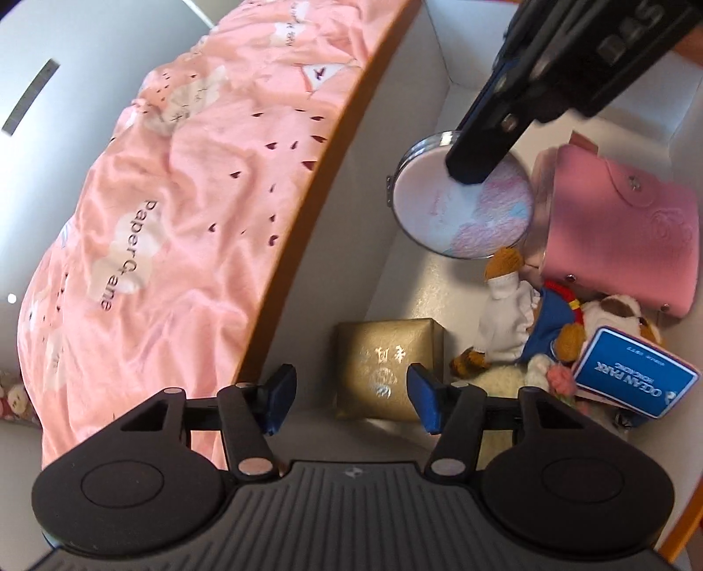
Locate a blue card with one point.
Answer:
(633,374)

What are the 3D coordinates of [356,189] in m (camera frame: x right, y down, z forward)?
(0.002, -0.058, 0.175)

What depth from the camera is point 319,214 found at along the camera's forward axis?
0.15m

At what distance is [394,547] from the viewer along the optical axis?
39 mm

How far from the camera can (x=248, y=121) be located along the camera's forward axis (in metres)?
0.37

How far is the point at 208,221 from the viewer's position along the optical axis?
0.33 m

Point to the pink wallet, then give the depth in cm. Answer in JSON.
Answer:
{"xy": [620, 224], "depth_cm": 12.7}

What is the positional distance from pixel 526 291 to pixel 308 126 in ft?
0.88

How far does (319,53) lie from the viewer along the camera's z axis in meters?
0.38

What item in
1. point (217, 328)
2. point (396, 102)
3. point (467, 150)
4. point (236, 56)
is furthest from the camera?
point (236, 56)

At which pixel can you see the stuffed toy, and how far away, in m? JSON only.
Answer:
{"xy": [536, 325], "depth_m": 0.138}

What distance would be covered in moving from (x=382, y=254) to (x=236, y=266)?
0.426ft

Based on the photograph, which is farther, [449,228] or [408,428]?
[408,428]

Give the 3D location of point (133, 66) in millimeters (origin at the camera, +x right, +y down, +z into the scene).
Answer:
(-1192, -1235, 1143)

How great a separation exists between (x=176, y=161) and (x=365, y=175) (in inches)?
15.19

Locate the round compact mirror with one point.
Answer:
(466, 207)

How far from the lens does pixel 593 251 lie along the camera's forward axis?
0.13 meters

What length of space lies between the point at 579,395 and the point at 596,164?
4.86 inches

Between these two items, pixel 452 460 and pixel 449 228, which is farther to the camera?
pixel 449 228

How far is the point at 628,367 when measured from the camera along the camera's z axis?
0.10 metres

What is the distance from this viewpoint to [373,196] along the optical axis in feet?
0.63

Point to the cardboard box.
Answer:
(422,132)
